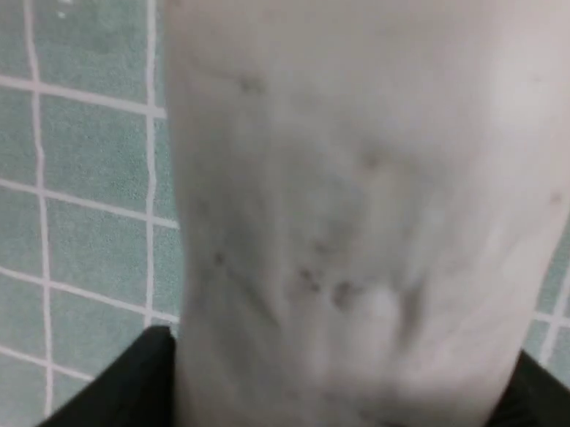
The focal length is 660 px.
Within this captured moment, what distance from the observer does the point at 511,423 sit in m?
0.088

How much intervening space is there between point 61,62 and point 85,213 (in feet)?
0.185

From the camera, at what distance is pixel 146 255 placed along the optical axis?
0.250 m

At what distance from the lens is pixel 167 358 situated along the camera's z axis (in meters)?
0.105

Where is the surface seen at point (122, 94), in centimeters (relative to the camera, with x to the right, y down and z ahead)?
(-5.6, -4.1, 22.9)

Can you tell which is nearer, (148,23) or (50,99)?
(148,23)

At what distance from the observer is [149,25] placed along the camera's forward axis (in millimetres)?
216

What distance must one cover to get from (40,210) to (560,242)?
189 millimetres

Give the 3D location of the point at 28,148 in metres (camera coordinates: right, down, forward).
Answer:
(-0.096, -0.024, 0.253)

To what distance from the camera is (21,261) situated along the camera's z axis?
0.896 ft

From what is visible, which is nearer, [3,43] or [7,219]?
[3,43]

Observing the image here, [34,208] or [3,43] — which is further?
[34,208]

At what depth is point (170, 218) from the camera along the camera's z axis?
0.788 feet

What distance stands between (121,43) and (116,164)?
43mm

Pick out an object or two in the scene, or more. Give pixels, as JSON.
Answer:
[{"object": "white radish", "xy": [385, 198]}]

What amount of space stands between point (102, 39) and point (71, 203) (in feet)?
0.214

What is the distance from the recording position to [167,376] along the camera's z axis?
0.104 meters

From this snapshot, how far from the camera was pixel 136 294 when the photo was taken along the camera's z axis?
0.848ft
